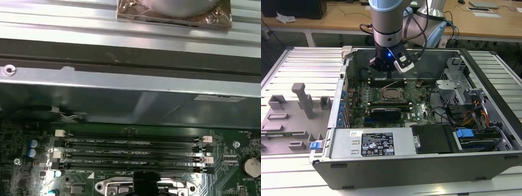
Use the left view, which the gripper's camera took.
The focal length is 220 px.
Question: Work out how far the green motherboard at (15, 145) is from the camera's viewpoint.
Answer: 220 mm

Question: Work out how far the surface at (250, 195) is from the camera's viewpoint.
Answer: 228 mm

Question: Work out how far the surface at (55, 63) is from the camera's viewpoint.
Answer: 90 mm

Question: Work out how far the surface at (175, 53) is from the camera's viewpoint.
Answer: 93 mm

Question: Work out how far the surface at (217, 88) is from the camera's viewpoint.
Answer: 94 mm

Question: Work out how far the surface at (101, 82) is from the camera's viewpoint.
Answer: 90 mm

